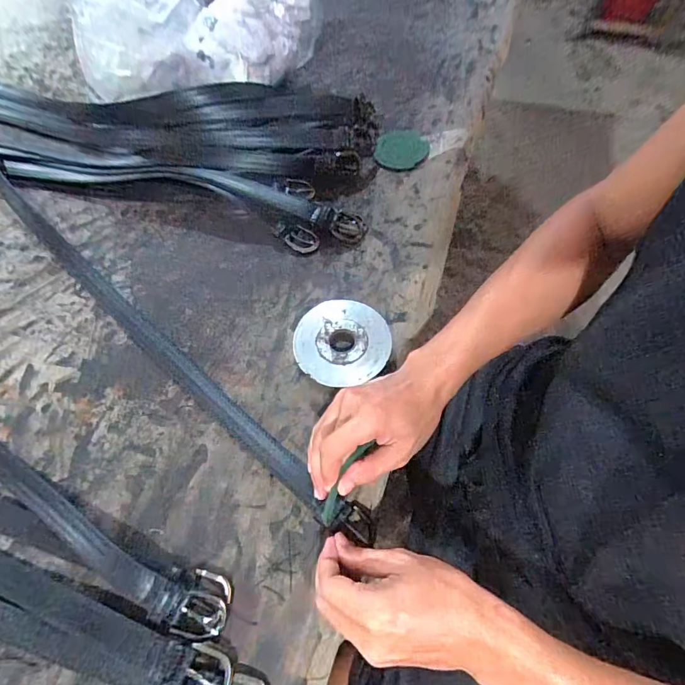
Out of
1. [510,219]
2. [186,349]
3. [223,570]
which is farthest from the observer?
[510,219]

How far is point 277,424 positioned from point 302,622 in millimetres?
160

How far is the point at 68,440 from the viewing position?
395 mm

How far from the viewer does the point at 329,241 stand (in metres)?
0.495

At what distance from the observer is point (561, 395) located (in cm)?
36.0

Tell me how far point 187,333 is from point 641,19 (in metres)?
2.431

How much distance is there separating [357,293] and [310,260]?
0.235 ft

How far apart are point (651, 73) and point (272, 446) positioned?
2.291 metres

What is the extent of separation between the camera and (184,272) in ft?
1.597

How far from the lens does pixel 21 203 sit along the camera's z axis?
1.765ft

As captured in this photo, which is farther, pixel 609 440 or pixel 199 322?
pixel 199 322

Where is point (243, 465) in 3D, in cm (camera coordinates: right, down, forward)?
(-8.9, 11.1, 37.8)

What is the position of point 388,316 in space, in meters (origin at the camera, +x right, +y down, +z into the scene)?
(0.049, -0.028, 0.445)

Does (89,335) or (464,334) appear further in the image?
(89,335)

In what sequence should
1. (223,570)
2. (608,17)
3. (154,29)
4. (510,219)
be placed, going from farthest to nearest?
(608,17)
(510,219)
(154,29)
(223,570)

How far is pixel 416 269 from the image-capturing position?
0.480 metres

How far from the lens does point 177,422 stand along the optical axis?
40.2 centimetres

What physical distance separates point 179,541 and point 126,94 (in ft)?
1.725

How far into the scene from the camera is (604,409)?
0.314 m

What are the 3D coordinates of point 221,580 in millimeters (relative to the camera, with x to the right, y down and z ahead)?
(-96, 188, 332)

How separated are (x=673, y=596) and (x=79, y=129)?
0.809 meters

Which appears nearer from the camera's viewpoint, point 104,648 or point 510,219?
point 104,648

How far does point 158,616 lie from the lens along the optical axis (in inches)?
12.14
